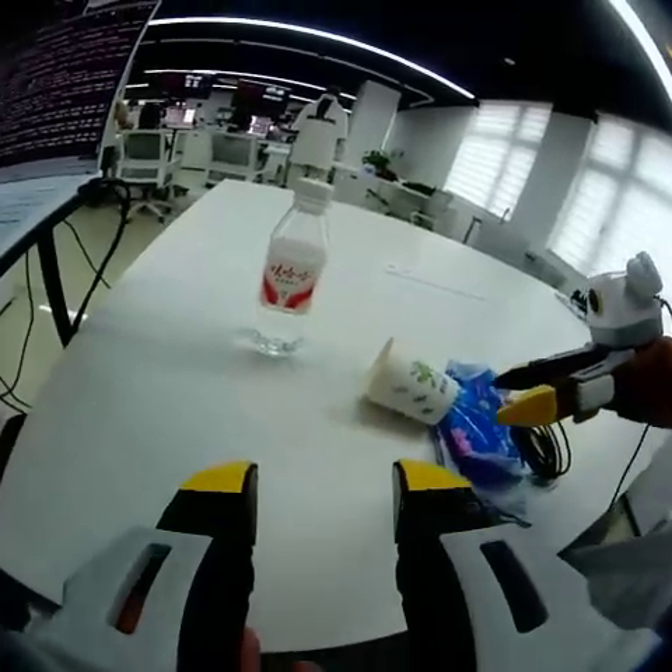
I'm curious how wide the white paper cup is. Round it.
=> around 5 cm
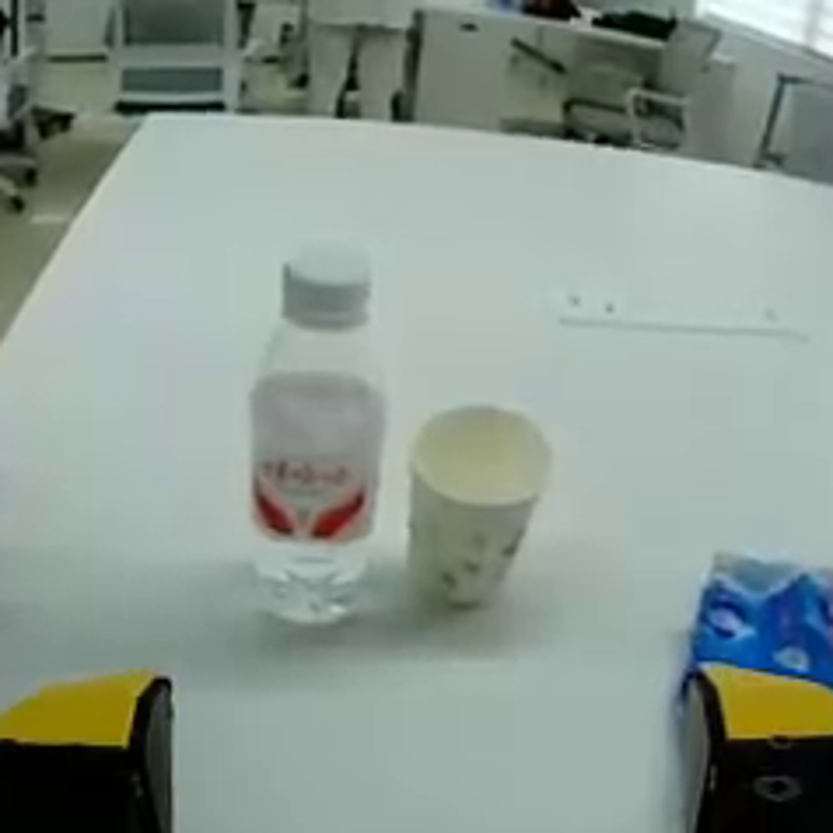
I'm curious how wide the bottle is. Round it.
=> around 5 cm
